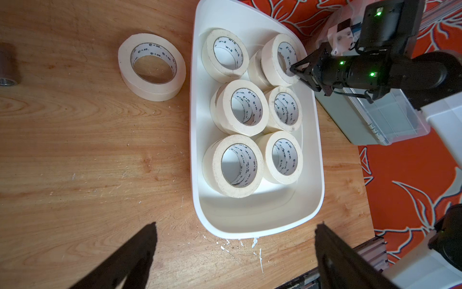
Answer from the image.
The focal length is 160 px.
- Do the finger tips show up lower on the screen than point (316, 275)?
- No.
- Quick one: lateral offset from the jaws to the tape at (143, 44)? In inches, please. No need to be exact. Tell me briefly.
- Just about 7 inches left.
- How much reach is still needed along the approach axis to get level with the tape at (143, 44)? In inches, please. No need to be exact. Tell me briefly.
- Looks like 11 inches.
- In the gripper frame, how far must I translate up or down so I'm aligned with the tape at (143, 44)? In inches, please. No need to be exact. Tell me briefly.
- 4 inches up in the wrist view.
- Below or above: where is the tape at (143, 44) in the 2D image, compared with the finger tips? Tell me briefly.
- The tape at (143, 44) appears above the finger tips in the 2D image.
